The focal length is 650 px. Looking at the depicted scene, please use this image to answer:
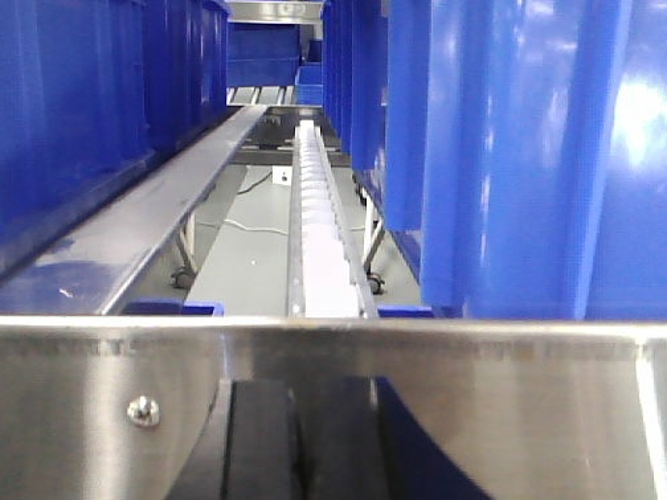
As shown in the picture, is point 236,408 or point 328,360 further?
point 328,360

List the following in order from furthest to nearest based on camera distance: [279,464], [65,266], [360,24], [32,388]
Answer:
[360,24] > [65,266] > [32,388] > [279,464]

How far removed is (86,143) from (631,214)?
1.113 ft

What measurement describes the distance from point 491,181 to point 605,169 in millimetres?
33

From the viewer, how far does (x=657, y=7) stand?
194mm

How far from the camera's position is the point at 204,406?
0.684ft

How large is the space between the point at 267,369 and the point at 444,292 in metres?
0.08

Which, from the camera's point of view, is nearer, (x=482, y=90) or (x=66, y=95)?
(x=482, y=90)

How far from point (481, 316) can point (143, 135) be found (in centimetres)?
42.7

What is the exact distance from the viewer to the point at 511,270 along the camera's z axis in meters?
0.22

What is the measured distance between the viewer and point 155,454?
0.21 m

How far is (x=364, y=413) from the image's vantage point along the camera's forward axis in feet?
0.33

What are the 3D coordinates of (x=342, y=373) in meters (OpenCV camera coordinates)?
(0.003, 0.040, 0.209)

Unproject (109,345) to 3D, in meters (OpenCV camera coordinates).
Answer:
(-0.072, 0.031, 0.205)

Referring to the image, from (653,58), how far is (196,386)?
0.17 metres

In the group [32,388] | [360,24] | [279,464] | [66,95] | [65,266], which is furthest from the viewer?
[360,24]

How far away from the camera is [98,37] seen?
16.91 inches

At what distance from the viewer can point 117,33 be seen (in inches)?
18.50

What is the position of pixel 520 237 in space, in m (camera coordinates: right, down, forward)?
(0.061, -0.004, 0.218)

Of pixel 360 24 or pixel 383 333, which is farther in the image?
pixel 360 24

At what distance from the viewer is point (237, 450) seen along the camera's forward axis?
8.9 cm

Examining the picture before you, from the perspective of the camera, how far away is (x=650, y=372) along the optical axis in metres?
0.21

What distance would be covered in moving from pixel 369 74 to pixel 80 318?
348mm
